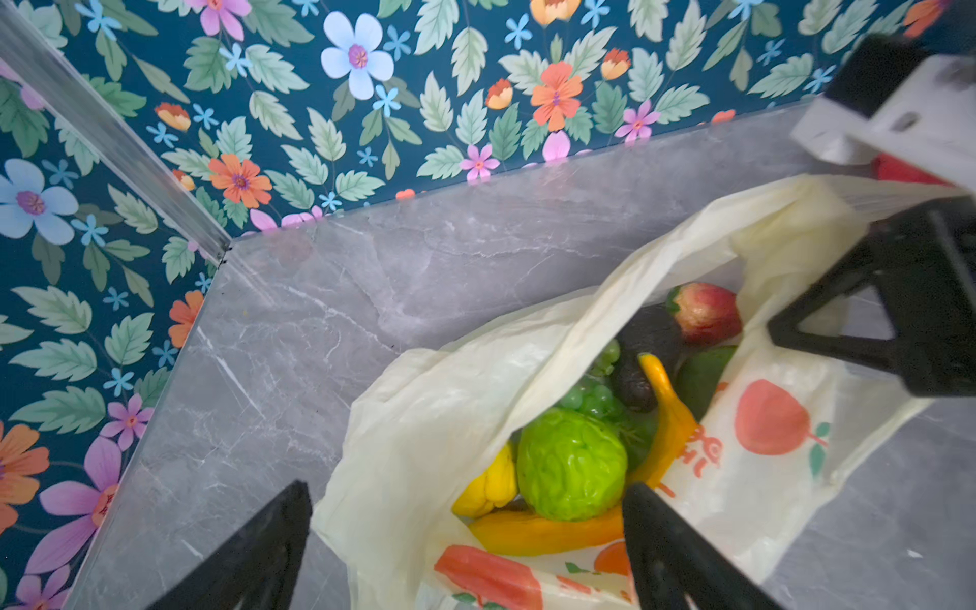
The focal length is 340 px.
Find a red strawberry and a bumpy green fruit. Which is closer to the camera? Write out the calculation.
Red strawberry: at (703, 310), depth ≈ 28.5 cm
Bumpy green fruit: at (571, 464), depth ≈ 21.4 cm
Depths: 21.4 < 28.5
Answer: bumpy green fruit
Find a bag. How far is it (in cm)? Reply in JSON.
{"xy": [747, 484], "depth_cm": 18.0}
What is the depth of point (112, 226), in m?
0.47
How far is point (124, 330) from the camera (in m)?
0.46
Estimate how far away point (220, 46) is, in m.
0.41
